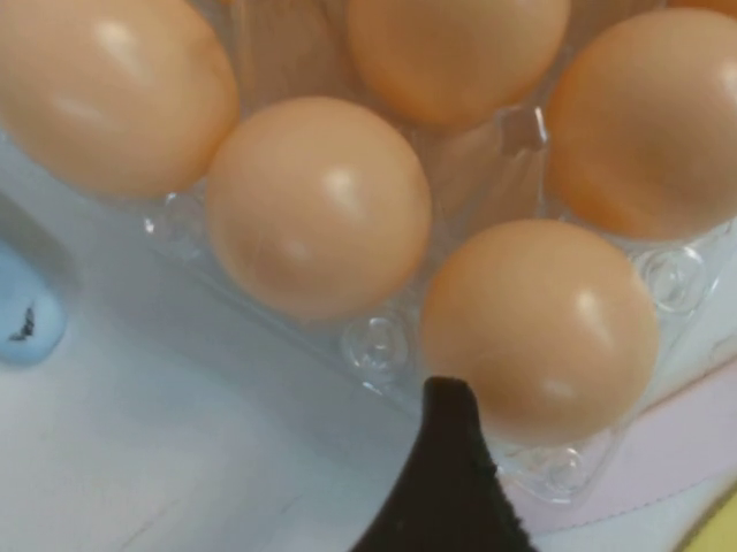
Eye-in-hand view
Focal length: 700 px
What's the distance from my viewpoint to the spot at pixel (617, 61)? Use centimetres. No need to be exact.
around 13 centimetres

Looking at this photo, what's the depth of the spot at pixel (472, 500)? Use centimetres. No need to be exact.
around 7 centimetres

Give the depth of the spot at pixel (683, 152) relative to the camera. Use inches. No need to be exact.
around 5 inches

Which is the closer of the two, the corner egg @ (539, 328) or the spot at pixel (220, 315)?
the corner egg @ (539, 328)

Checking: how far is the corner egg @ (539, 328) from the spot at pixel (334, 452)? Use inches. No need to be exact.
around 3 inches

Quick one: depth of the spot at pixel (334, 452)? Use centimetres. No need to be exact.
around 18 centimetres

